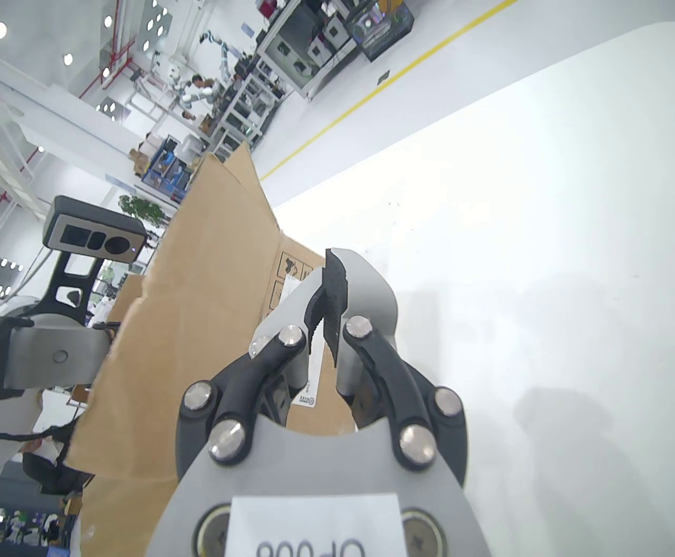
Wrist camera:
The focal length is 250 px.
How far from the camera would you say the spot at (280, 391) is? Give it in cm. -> Roughly 7.9 centimetres
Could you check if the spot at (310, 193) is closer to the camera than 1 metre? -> Yes
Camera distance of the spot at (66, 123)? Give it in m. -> Roughly 4.232 metres
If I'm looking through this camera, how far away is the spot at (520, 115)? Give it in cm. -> Roughly 31.0 centimetres
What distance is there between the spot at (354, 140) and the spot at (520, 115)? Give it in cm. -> Roughly 190.5 centimetres
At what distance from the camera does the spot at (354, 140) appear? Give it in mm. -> Roughly 2028 millimetres
